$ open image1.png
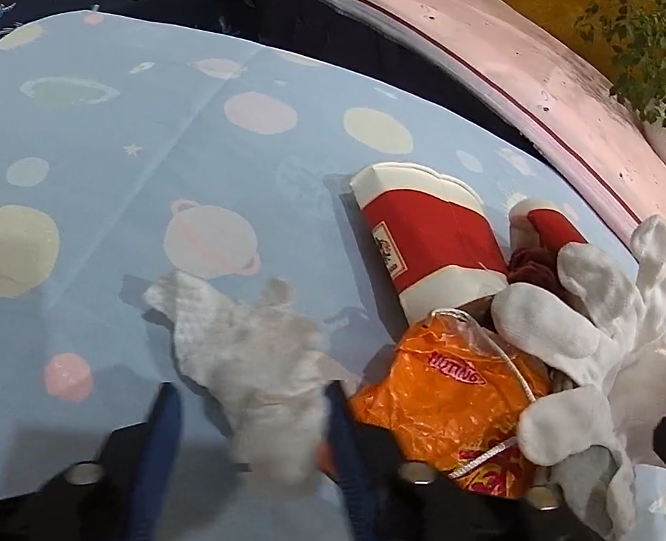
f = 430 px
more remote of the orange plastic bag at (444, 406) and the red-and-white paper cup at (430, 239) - the red-and-white paper cup
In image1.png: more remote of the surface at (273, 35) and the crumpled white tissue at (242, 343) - the surface at (273, 35)
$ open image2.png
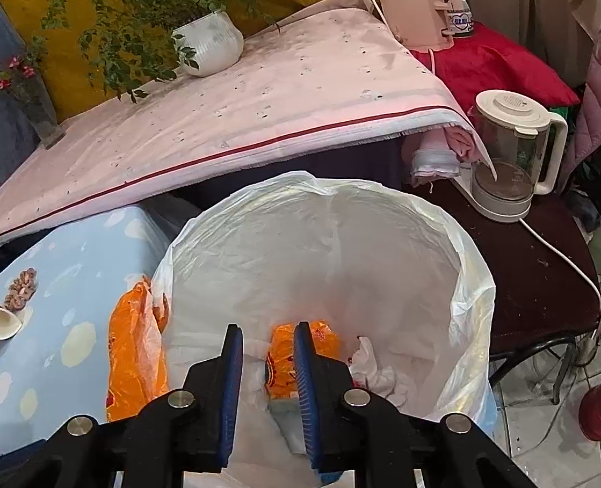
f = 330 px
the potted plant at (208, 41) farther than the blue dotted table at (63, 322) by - 31 cm
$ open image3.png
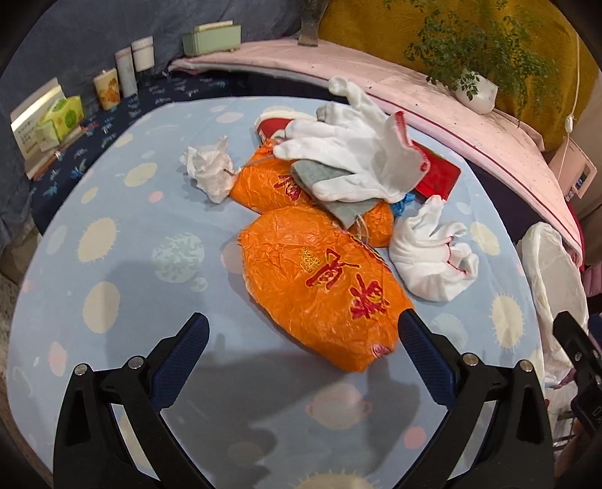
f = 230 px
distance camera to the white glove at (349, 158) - 19 cm
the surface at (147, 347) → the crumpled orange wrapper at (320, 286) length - 14 cm
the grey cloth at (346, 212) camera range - 18 cm
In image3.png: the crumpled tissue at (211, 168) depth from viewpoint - 17 cm
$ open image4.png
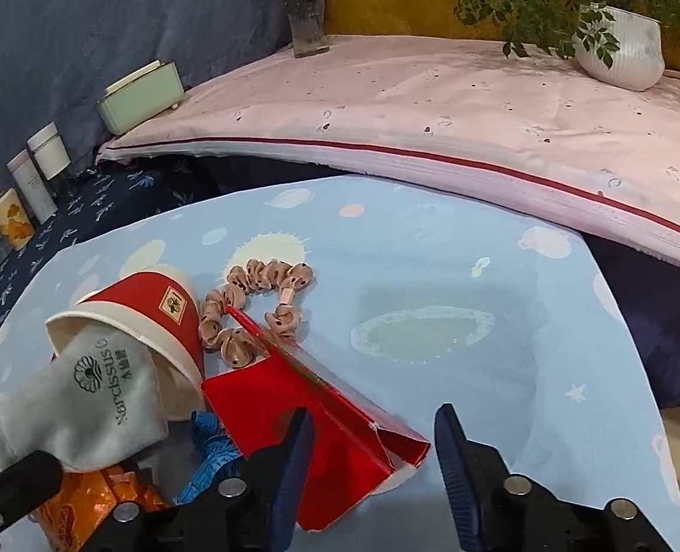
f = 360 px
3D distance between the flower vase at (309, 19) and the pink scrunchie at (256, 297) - 91 cm
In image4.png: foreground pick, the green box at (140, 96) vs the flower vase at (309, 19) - the green box
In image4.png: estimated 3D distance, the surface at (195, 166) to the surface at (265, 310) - 54 cm
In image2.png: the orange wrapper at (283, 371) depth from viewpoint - 35 cm
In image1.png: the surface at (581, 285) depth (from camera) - 15 cm
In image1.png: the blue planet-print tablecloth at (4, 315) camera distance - 13 cm
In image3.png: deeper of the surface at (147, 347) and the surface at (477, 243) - the surface at (477, 243)
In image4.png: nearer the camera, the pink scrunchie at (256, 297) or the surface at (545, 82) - the pink scrunchie at (256, 297)
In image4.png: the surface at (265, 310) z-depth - 22 cm
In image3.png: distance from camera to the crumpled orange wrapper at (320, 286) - 15 cm
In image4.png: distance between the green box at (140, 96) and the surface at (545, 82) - 75 cm
